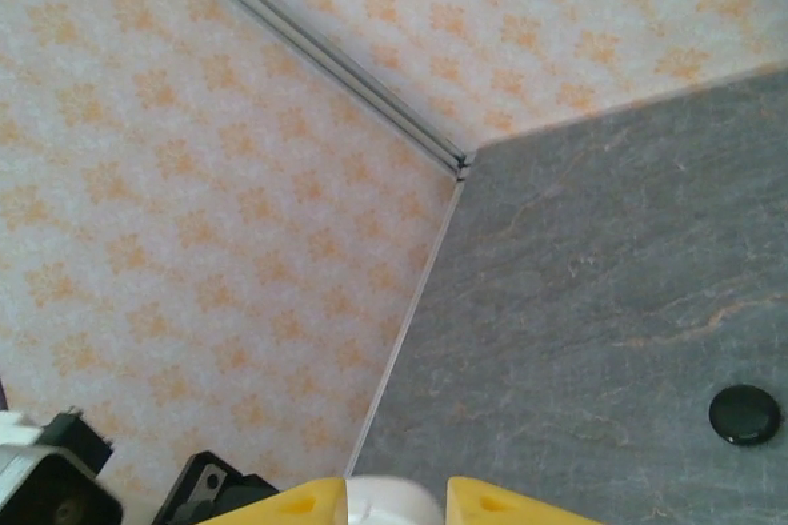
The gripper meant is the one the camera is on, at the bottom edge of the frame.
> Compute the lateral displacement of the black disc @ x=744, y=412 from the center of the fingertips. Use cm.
27.7 centimeters right
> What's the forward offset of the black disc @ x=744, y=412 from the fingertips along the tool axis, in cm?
26.4 centimeters
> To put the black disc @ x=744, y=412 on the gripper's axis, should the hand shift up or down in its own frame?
down
